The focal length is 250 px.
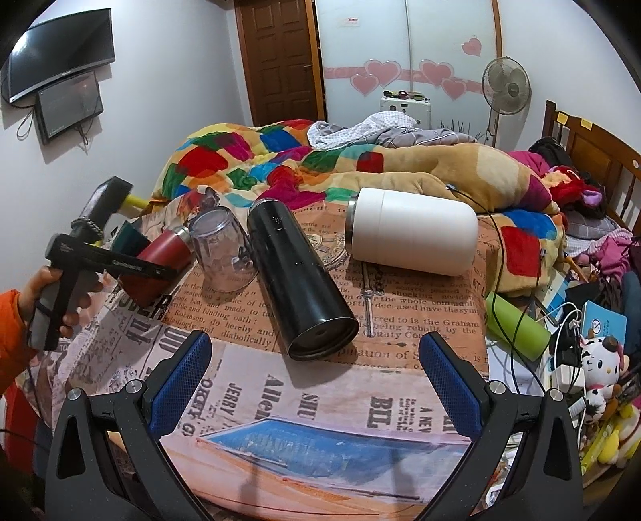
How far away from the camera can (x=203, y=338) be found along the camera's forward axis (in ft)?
0.336

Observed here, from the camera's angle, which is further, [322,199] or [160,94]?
[160,94]

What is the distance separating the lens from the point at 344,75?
1.538 meters

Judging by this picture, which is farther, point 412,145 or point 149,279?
point 412,145

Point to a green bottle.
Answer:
(532,338)

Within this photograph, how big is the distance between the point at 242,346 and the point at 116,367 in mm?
183

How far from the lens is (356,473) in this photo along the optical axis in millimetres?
138

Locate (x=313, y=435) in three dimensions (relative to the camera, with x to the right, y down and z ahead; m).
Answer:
(0.001, 0.138, 0.166)

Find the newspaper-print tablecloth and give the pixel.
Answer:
(320,400)

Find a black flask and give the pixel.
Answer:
(296,276)

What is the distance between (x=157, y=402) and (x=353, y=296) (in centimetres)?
22.0

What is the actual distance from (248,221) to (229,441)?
24.4 centimetres

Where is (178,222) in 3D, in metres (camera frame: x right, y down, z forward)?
(-0.346, -0.110, 0.569)

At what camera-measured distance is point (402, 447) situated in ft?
0.483

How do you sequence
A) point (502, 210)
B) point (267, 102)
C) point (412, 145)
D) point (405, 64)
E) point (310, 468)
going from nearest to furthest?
point (310, 468) → point (502, 210) → point (412, 145) → point (405, 64) → point (267, 102)

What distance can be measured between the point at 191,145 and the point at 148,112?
1000mm

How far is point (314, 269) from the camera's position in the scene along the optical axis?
215 millimetres

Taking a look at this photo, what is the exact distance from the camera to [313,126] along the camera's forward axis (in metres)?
0.933

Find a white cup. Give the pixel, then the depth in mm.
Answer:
(412, 237), 223 mm

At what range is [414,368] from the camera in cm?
19.4

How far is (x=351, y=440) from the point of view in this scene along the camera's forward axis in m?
0.160
